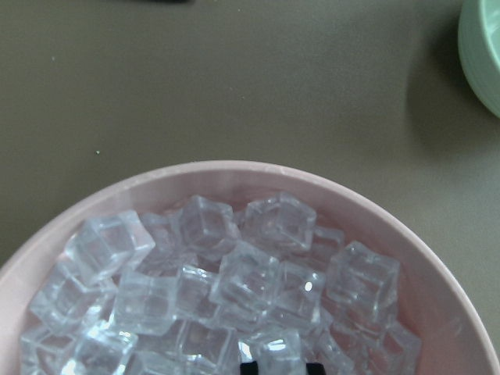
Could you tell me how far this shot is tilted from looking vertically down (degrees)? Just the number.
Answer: 5
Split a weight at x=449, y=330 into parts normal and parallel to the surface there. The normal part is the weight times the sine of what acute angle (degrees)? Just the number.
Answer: 10
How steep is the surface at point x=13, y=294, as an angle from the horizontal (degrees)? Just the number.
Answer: 72
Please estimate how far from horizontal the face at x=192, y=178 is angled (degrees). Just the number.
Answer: 74
